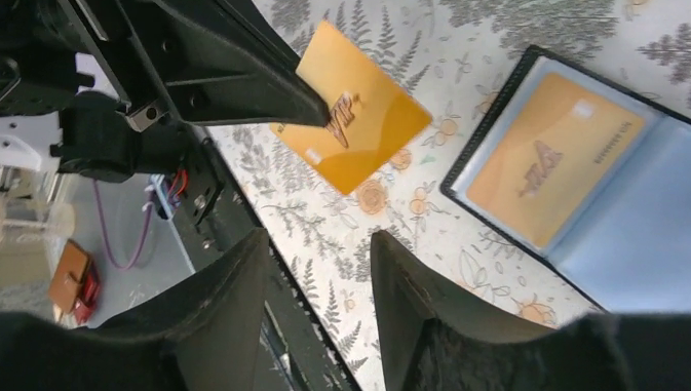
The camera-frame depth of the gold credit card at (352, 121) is 7 in.
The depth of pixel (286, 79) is 7 in.
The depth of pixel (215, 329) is 3 in.
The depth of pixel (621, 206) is 9 in.
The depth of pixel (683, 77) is 9 in.
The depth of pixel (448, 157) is 12 in.
